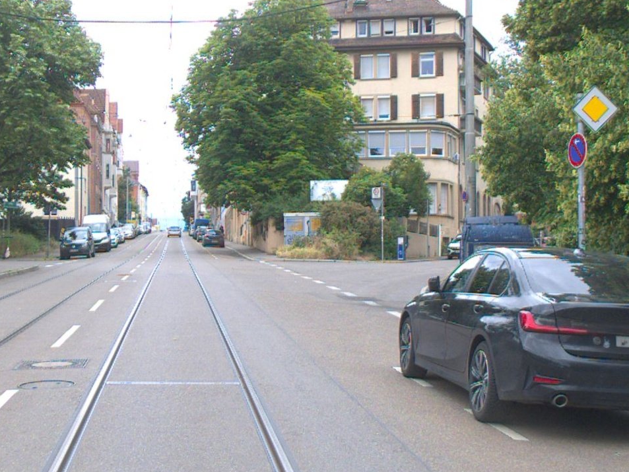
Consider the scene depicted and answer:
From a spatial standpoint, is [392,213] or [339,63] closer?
[392,213]

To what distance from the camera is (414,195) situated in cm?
6974

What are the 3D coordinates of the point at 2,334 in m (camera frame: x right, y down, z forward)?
(-4.54, 1.37, 15.18)

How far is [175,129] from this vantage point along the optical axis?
7593 cm

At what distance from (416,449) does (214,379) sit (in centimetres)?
361

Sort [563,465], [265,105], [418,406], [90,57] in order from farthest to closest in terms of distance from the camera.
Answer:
[265,105] > [90,57] > [418,406] > [563,465]

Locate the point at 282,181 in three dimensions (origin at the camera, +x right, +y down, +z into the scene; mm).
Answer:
(-2060, -3353, 69480)

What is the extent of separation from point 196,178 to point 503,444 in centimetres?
6892

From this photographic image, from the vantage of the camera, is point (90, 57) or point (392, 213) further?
point (392, 213)

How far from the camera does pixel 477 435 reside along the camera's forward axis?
329 inches

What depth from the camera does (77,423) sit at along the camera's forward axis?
27.0ft

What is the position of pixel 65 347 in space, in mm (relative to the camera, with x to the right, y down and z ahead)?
(-3143, 1349, 13275)

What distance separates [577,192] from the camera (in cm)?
1904

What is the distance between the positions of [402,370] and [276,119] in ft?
197

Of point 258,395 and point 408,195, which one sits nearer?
point 258,395

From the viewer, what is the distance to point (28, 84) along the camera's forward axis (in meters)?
53.0

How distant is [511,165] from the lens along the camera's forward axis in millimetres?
31583

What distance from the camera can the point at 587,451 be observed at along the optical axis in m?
8.05

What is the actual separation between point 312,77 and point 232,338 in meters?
60.3

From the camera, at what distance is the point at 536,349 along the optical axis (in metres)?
8.30

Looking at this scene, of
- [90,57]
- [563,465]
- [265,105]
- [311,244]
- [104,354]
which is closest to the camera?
[563,465]

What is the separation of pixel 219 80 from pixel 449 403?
62.4 meters

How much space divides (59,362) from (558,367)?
19.5 feet
